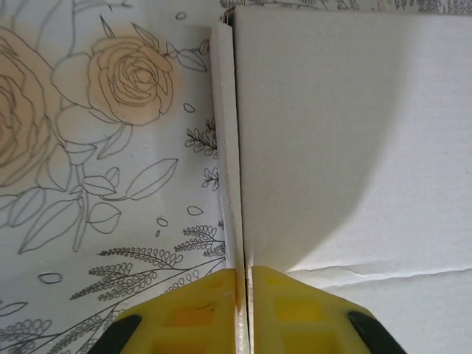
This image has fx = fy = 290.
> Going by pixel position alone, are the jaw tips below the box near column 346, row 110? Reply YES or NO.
YES
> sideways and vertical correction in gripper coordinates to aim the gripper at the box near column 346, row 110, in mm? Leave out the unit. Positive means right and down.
41, -46
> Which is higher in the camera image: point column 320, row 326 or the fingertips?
the fingertips
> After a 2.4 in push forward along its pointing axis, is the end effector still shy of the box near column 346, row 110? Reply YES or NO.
NO
